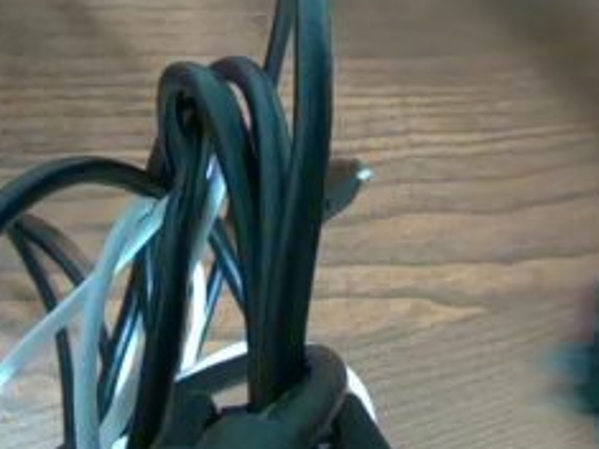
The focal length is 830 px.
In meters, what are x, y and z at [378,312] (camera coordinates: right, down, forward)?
(0.036, 0.039, 0.384)

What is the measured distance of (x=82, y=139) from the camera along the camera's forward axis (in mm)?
323

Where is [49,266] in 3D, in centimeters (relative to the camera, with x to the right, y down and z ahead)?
(-9.4, 1.6, 31.2)

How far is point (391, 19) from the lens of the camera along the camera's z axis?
403 millimetres

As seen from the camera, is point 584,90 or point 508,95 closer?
point 508,95

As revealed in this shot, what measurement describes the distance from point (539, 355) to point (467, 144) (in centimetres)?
11.3

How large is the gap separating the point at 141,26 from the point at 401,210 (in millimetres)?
148

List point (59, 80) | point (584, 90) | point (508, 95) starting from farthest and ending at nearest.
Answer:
1. point (584, 90)
2. point (508, 95)
3. point (59, 80)

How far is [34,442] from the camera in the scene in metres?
0.305

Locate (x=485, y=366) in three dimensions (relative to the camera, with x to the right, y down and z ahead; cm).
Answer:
(9.0, 6.8, 41.1)

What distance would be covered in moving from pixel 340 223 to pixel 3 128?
0.499 ft

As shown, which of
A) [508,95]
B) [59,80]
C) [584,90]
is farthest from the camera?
[584,90]

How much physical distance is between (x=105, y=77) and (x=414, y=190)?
15.7 centimetres

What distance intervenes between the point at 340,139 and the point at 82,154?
0.120 meters

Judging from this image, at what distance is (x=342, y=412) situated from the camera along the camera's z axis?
8.9 cm

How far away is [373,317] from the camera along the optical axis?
382mm

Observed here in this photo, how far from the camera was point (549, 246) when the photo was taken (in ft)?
1.442

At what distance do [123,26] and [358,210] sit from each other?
0.438 feet

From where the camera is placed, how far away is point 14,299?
30.5 centimetres

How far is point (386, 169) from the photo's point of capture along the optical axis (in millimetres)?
393

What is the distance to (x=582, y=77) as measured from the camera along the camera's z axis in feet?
1.526

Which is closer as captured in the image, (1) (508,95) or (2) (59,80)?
(2) (59,80)
